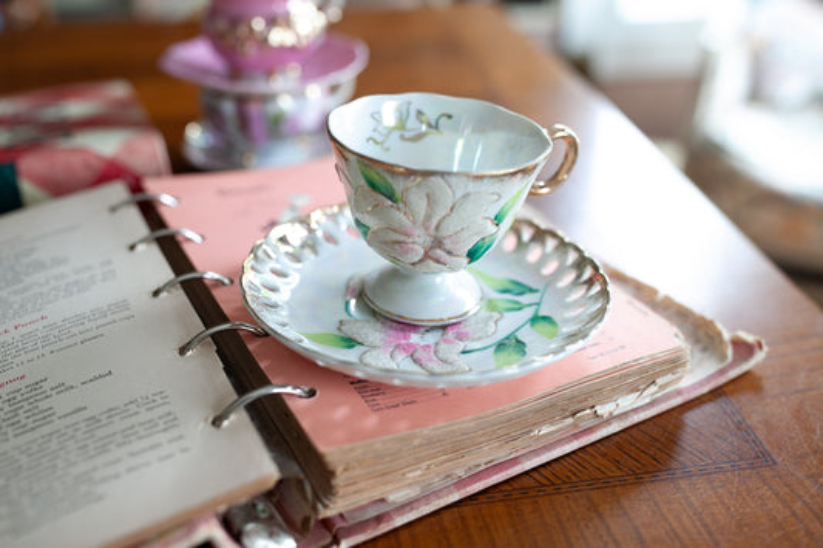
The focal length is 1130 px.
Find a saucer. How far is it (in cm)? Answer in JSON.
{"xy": [408, 354], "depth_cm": 40.1}
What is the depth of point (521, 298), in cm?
43.8
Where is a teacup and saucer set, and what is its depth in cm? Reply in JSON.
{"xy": [430, 250], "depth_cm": 41.0}
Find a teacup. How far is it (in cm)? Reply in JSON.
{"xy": [436, 192], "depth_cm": 39.2}
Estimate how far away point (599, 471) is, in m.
0.403
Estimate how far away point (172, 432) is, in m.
0.369
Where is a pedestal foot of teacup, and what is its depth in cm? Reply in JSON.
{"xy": [422, 295], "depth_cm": 42.3}
